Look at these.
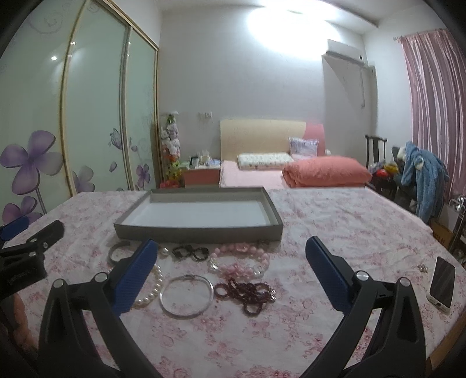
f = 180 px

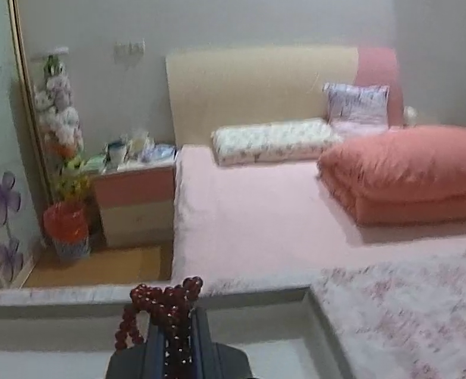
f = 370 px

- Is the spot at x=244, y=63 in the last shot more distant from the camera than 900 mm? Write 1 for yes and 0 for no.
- 1
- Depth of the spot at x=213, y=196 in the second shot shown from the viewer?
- 1431 mm
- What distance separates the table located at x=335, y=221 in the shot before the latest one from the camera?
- 355 mm
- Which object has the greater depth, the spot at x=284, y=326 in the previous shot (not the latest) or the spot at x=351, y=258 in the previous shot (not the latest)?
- the spot at x=351, y=258 in the previous shot (not the latest)
